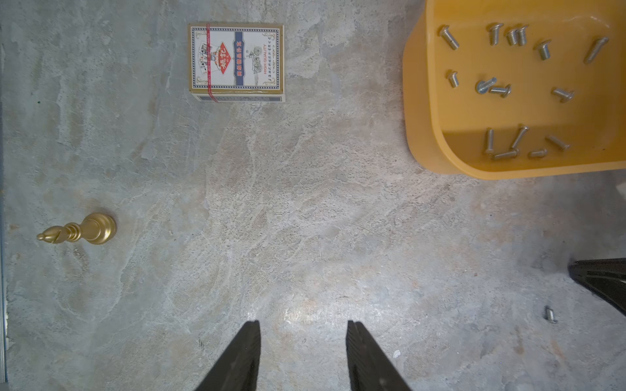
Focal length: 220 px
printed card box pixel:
(x=235, y=60)
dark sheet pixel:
no dark sheet in view
